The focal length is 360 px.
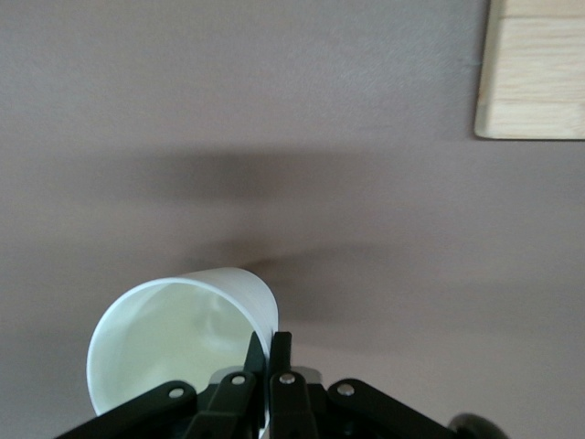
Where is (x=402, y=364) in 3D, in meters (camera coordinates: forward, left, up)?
(0.238, -0.073, -0.097)

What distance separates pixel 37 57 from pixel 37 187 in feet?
0.25

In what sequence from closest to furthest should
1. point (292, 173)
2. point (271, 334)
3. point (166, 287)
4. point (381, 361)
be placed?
point (271, 334), point (166, 287), point (292, 173), point (381, 361)

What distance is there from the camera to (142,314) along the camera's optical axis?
167 mm

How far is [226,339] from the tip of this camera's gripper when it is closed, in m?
0.07

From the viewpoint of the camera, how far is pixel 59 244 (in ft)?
0.77

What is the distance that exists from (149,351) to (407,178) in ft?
0.54

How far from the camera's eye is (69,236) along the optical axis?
23.1cm

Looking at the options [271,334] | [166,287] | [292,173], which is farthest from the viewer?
[292,173]

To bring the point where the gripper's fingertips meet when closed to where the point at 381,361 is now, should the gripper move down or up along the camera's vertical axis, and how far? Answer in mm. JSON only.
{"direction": "down", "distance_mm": 36}

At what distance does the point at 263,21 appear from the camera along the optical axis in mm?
187

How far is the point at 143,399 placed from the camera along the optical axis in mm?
106

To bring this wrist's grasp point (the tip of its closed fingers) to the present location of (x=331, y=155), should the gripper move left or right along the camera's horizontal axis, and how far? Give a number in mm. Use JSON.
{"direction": "right", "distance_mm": 32}

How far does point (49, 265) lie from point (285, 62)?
8.05 inches

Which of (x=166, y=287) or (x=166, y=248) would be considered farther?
(x=166, y=248)

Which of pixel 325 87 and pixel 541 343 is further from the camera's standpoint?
pixel 541 343

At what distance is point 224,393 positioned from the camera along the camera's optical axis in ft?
0.36

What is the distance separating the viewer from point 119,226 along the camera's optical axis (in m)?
0.23

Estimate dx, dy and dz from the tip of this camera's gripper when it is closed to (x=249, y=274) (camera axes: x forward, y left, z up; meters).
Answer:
(0.052, 0.016, 0.027)

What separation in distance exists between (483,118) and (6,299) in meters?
0.33

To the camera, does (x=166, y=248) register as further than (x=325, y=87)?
Yes

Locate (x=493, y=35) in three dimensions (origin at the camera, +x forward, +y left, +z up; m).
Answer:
(0.174, -0.099, 0.093)

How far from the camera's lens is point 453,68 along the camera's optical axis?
186mm

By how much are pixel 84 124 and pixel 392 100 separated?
0.18 metres

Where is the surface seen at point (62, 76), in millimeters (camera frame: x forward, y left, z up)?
(203, 135, 84)

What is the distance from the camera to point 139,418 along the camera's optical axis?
9.7 centimetres

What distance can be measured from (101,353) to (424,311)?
0.18m
